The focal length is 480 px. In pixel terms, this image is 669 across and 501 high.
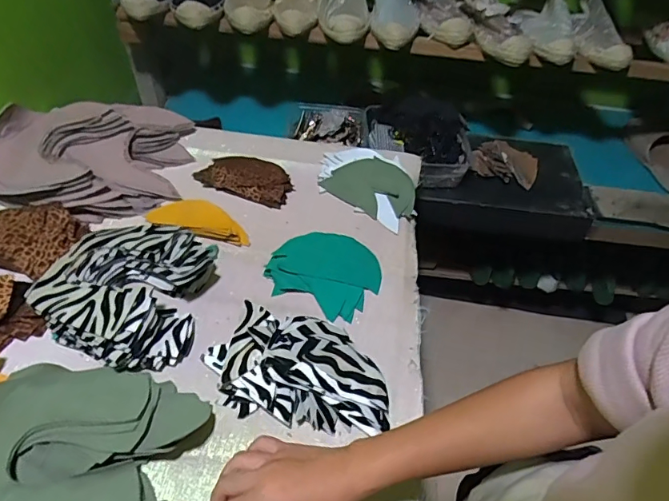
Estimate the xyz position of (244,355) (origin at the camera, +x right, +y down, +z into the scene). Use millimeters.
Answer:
(-99, 116, 534)

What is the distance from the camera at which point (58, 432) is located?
18.03 inches

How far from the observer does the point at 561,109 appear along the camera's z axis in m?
1.229

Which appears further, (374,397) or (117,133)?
(117,133)

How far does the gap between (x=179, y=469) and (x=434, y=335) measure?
901 mm

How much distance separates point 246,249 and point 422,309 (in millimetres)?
251

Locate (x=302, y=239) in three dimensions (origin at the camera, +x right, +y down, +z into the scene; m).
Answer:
(-0.043, -0.016, 0.666)

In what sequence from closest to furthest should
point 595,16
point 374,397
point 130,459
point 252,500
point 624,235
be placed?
point 252,500 < point 130,459 < point 374,397 < point 595,16 < point 624,235

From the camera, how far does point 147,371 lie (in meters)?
0.534

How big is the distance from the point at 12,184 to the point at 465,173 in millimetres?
744

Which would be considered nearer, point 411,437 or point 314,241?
point 411,437

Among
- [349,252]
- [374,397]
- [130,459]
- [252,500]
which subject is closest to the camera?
[252,500]

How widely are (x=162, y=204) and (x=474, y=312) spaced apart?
1.068m

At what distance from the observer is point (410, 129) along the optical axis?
0.882 m

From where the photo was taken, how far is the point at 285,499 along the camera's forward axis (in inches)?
15.34

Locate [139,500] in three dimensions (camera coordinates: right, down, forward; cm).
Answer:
(-17.3, 22.4, 43.9)

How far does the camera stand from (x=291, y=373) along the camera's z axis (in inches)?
19.63

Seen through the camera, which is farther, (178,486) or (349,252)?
(349,252)

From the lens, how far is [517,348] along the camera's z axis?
51.74 inches

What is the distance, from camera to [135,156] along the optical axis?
28.90 inches

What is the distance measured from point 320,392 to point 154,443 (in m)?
0.164

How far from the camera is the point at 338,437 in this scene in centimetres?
50.8

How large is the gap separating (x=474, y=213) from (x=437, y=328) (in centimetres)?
48.3
